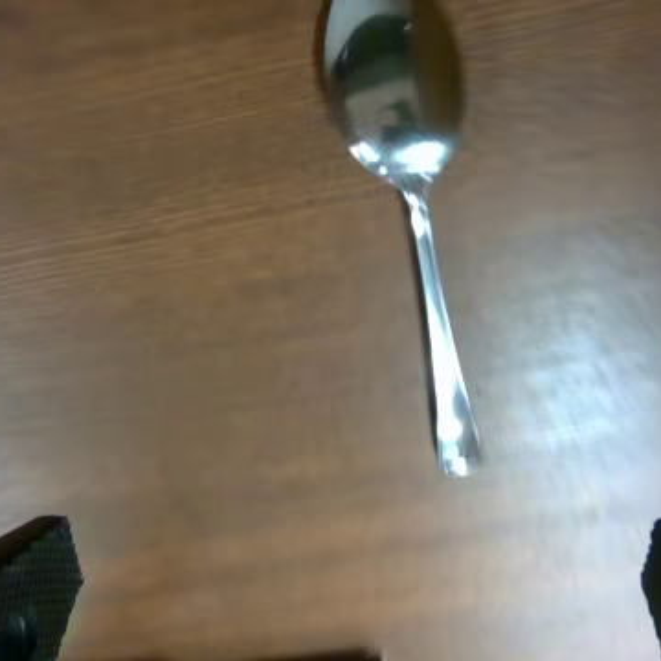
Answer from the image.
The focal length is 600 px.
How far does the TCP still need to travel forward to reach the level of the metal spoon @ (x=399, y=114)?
118 mm
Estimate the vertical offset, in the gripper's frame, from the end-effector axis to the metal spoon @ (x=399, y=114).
up 55 mm
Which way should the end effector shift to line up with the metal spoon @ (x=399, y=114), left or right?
right
